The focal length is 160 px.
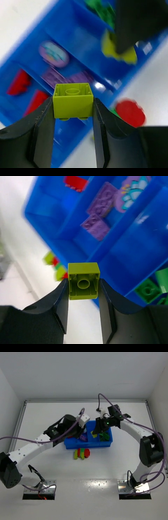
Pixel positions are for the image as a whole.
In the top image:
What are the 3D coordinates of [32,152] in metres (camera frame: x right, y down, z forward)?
(-0.023, 0.031, 0.075)

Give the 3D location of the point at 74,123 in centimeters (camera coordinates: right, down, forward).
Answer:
(-1.9, 8.5, 35.0)

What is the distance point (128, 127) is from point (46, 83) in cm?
28.7

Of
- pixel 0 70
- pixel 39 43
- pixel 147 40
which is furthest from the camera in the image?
pixel 39 43

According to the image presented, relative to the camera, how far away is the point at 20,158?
60 millimetres

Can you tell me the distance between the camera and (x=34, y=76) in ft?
1.04

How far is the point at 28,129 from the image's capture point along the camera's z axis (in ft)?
0.25

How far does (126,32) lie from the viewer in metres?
0.18

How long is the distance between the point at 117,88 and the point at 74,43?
15.7 centimetres

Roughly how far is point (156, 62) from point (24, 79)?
0.913 ft

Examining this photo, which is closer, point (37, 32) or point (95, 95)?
point (37, 32)

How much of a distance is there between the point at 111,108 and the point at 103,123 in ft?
0.82

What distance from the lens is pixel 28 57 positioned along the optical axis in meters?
0.33

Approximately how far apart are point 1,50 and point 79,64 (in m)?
0.19

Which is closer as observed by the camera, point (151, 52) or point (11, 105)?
point (151, 52)

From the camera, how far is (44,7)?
14.98 inches

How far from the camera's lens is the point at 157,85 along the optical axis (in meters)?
0.34

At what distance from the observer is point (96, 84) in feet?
1.16

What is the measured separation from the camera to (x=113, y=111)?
0.32 metres

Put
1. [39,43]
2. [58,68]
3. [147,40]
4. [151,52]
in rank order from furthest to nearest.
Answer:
1. [58,68]
2. [39,43]
3. [151,52]
4. [147,40]

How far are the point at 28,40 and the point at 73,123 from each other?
0.19 metres

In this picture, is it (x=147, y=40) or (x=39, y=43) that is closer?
(x=147, y=40)

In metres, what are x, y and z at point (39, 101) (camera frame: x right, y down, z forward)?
(-0.089, 0.036, 0.329)
